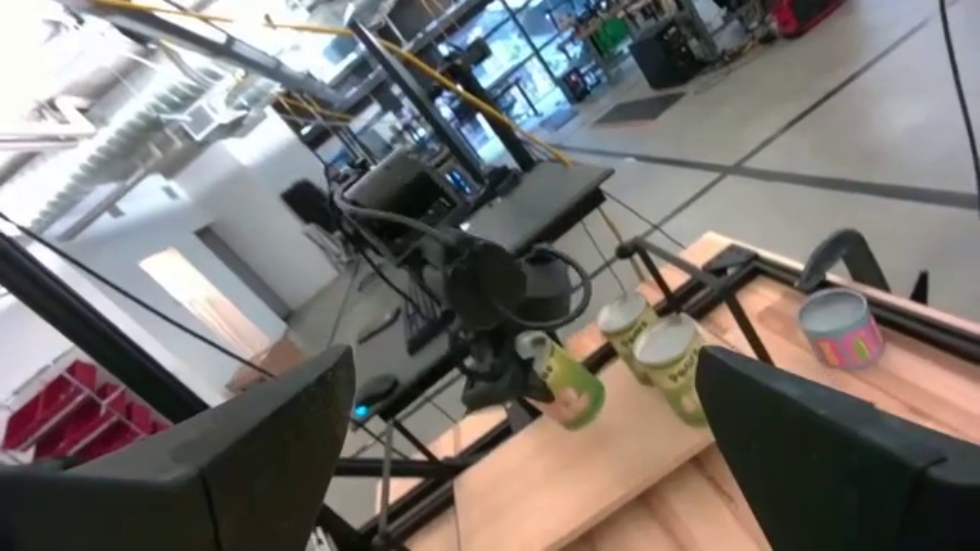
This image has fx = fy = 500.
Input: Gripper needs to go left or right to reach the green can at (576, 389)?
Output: right
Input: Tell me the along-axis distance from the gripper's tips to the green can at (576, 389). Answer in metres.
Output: approx. 0.348m
